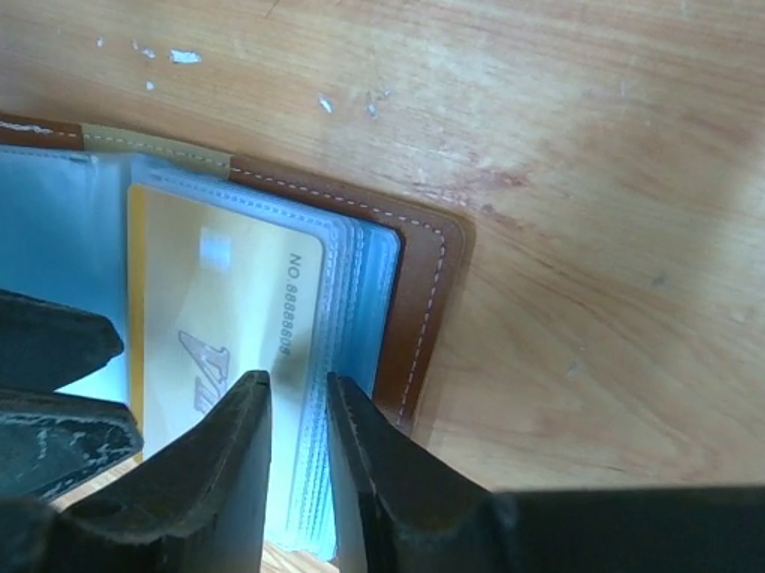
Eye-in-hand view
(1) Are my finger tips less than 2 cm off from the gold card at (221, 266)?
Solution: No
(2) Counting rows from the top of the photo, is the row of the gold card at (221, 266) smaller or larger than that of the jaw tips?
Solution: Smaller
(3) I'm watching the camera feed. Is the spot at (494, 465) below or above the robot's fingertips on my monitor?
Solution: Below
